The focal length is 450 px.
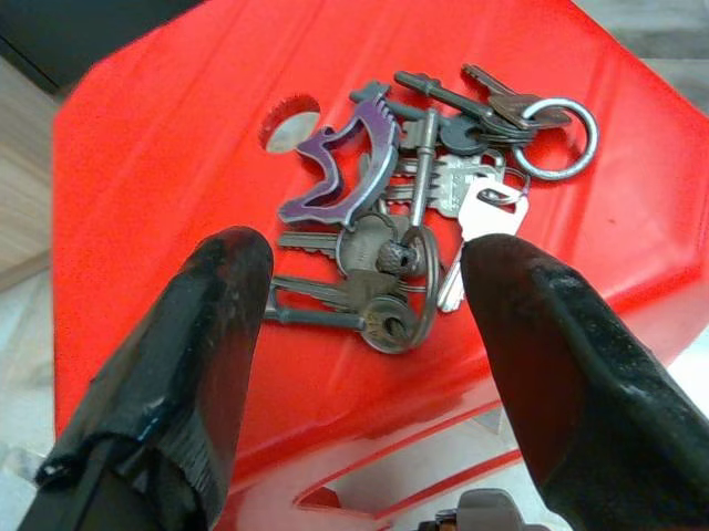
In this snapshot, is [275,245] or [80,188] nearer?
[275,245]

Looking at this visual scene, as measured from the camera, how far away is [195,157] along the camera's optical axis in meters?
0.215

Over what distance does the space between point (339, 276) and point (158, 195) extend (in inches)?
4.25

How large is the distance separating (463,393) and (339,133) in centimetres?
11.1

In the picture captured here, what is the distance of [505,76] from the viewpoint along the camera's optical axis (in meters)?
0.177

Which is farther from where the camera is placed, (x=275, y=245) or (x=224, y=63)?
(x=224, y=63)

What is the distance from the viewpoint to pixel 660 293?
0.419ft

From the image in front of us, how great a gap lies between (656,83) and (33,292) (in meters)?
1.032

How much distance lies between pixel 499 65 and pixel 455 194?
6.7 cm

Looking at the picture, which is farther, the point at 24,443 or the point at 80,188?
the point at 24,443

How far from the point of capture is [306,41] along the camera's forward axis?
9.19 inches

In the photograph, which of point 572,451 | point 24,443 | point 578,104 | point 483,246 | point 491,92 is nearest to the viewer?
point 572,451

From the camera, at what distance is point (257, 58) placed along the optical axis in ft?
0.787

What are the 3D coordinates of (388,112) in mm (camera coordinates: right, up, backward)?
(14, 55, -174)

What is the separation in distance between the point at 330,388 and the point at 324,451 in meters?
0.019

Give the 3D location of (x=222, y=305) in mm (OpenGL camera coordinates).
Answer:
(-20, -8, -68)

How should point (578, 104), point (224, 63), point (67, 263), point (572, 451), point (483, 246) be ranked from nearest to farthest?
point (572, 451)
point (483, 246)
point (578, 104)
point (67, 263)
point (224, 63)

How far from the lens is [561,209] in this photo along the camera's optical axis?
0.466 ft

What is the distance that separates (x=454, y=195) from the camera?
152 mm

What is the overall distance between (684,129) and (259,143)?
0.533 ft

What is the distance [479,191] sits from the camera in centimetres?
14.7

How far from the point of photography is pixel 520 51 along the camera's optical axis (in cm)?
18.1

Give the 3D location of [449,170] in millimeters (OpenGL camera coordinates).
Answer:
(34, 29, -156)
